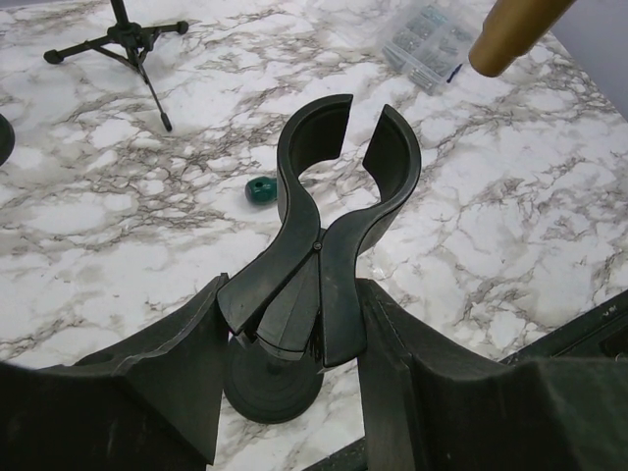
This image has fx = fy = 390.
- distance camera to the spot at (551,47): 74.8 centimeters
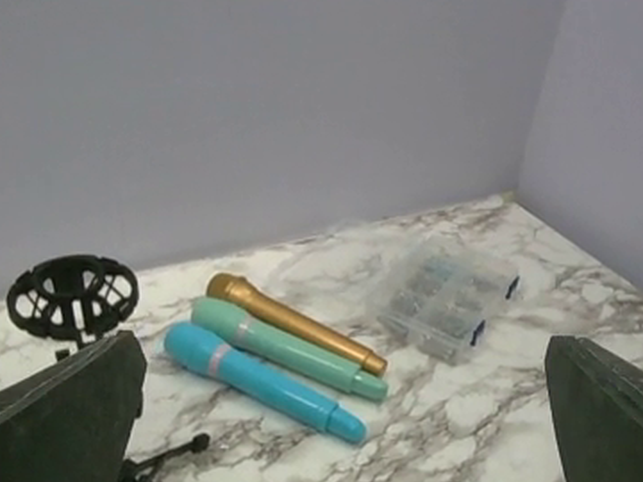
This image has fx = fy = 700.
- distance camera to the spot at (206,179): 89.9 centimeters
